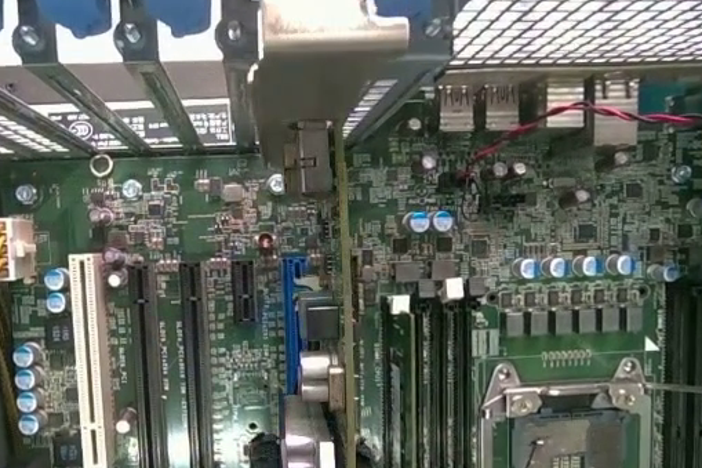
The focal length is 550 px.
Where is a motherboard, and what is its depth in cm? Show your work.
Location: (512, 272)
Endpoints: (13, 308), (665, 338)
Size in the image = sqrt((665 - 13)^2 + (338 - 308)^2) = 653 px
Real size ≈ 27.4 cm
Depth = focal length * real size / size in the image = 550 * 27.4 / 653 = 23.1 cm
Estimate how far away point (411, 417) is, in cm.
22.7
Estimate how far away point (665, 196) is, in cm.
22.8
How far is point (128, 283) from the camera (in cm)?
21.4
